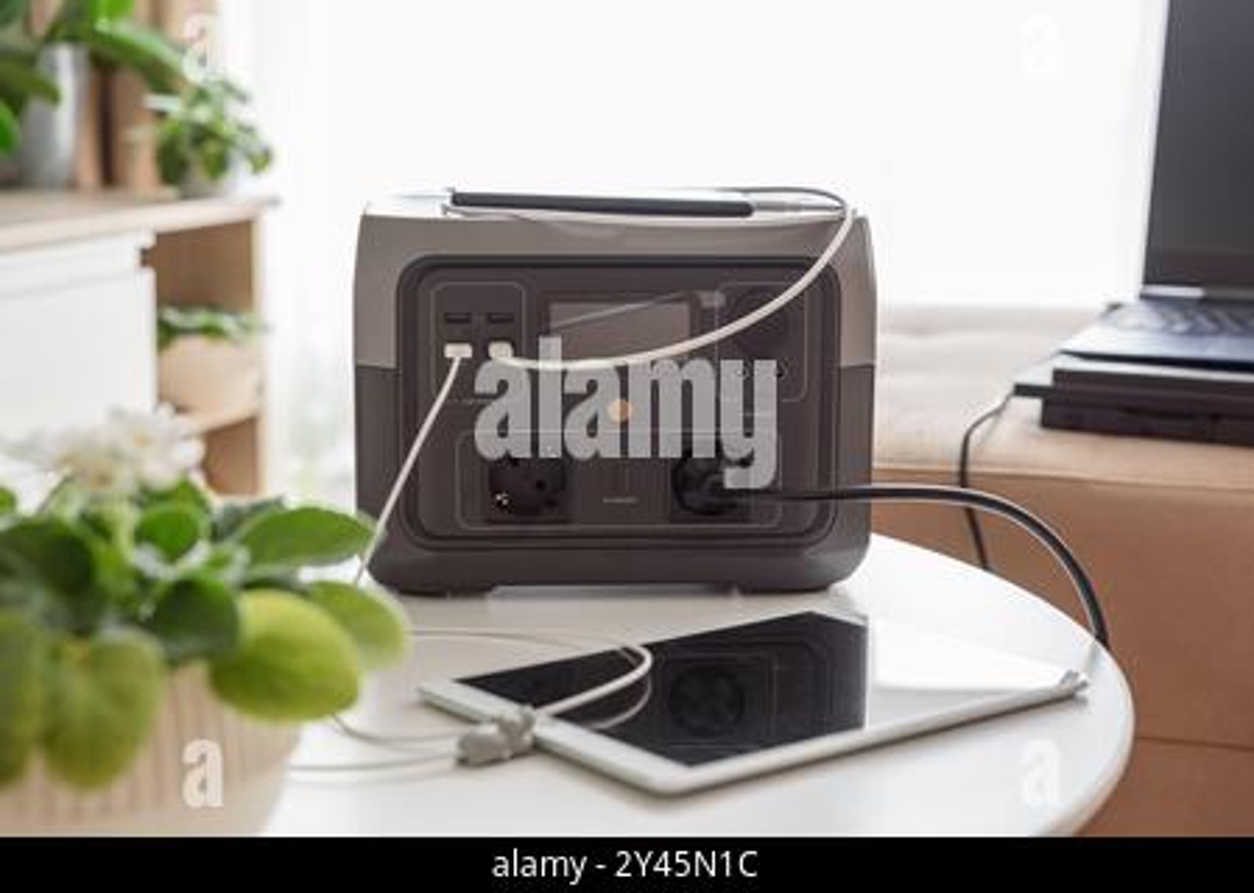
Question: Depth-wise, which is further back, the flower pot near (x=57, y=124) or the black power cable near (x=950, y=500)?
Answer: The flower pot is deeper.

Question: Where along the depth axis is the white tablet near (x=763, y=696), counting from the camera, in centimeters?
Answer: That's 126.4 centimeters.

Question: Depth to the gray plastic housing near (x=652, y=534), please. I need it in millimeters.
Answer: The gray plastic housing near (x=652, y=534) sits about 1433 millimeters away.

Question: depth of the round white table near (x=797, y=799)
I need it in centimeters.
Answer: I'd say 117.3 centimeters.

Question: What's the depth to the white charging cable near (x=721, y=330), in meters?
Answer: The camera is 1.403 meters from the white charging cable near (x=721, y=330).

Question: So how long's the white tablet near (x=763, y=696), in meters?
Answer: That's around 0.277 meters.

